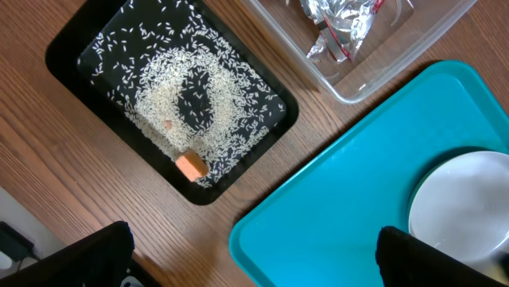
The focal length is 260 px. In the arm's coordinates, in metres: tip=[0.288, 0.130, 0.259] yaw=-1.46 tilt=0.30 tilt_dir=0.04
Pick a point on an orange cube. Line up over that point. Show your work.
Orange cube: at (192, 166)
Going straight down, the gripper lands at: (250, 139)
Gap right in the picture ≈ -0.073 m
Gap up in the picture ≈ -0.029 m
Picture right, in the arm's axes = (cos(yaw), sin(yaw)) = (cos(-1.46), sin(-1.46)) = (0.111, -0.994)
Picture up, in the arm's axes = (-sin(yaw), cos(yaw)) = (0.994, 0.111)
Move = gap right × picture right + gap up × picture up = -0.073 × (0.111, -0.994) + (-0.029) × (0.994, 0.111) = (-0.037, 0.069) m
Target = tip + move = (0.288, 0.130) + (-0.037, 0.069) = (0.251, 0.199) m
Distance to move = √((-0.037)² + 0.069²) = 0.078 m
Already lined up (within 0.02 m)? 0.078 ≥ 0.02, so no
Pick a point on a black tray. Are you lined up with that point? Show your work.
Black tray: at (96, 12)
Going straight down, the gripper lands at: (250, 139)
Gap right in the picture ≈ -0.186 m
Gap up in the picture ≈ 0.156 m
Picture right, in the arm's axes = (cos(yaw), sin(yaw)) = (cos(-1.46), sin(-1.46)) = (0.111, -0.994)
Picture up, in the arm's axes = (-sin(yaw), cos(yaw)) = (0.994, 0.111)
Move = gap right × picture right + gap up × picture up = -0.186 × (0.111, -0.994) + 0.156 × (0.994, 0.111) = (0.134, 0.202) m
Target = tip + move = (0.288, 0.130) + (0.134, 0.202) = (0.422, 0.332) m
Distance to move = √(0.134² + 0.202²) = 0.242 m
Lined up (within 0.02 m)? 0.242 ≥ 0.02, so no
